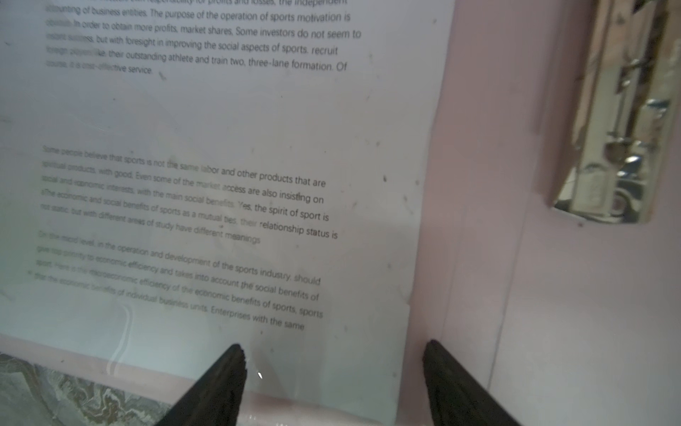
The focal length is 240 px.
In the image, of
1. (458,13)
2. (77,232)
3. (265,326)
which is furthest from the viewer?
(77,232)

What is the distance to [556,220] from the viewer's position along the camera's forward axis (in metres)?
0.086

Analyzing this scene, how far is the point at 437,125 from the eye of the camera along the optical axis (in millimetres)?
93

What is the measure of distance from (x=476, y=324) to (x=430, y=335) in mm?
18

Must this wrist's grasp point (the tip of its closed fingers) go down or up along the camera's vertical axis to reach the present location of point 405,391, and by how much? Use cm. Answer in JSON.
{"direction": "down", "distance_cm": 1.7}

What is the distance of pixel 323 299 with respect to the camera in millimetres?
108

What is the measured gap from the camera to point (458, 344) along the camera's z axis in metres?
0.096

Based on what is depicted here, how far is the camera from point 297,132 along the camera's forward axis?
0.106m

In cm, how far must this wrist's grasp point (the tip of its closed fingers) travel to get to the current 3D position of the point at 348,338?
1.4

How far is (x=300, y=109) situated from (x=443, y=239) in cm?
7.9

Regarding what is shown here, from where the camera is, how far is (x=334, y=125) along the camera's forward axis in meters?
0.102

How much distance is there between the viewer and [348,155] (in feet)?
0.332

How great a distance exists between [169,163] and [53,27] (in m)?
0.111

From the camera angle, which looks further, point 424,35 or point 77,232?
point 77,232

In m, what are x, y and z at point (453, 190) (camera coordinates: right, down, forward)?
(0.047, -0.011, 0.093)

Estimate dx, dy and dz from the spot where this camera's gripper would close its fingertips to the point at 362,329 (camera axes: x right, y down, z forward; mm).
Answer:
(13, -6, 10)

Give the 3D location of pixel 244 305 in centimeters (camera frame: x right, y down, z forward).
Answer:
(-4.3, 3.9, 11.7)

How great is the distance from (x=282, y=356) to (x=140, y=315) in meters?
0.084

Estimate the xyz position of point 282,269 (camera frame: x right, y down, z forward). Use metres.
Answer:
(-0.024, 0.022, 0.111)

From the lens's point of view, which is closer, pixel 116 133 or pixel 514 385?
pixel 514 385

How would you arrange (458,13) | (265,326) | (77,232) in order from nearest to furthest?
(458,13), (265,326), (77,232)

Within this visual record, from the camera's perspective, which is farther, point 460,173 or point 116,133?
point 116,133

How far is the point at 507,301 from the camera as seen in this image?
91 millimetres

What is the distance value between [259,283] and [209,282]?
0.028 meters

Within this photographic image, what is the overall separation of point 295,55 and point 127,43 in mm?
96

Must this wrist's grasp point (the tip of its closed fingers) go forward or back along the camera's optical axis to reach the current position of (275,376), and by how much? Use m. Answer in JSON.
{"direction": "forward", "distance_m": 0.021}

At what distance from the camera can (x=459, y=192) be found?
0.093 metres
